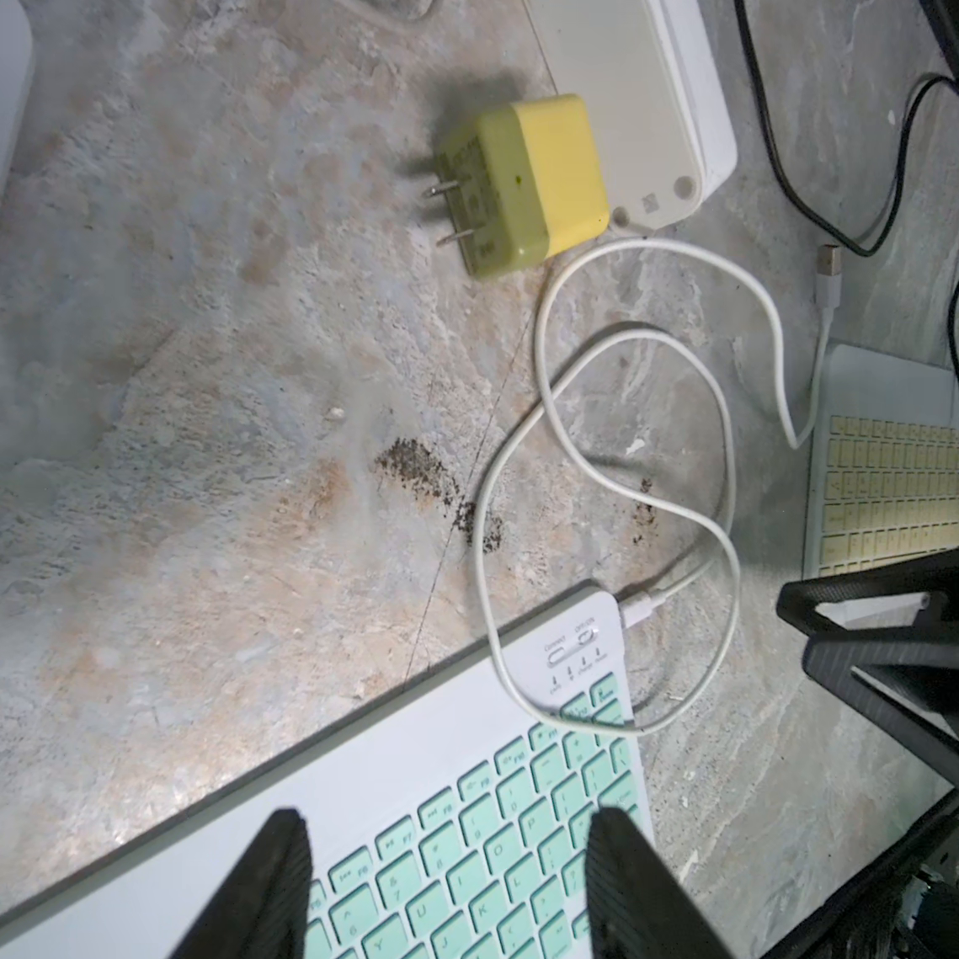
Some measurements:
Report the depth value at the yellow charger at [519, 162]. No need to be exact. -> The yellow charger at [519, 162] sits about 17 cm away.
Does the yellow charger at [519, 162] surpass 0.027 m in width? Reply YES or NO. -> YES
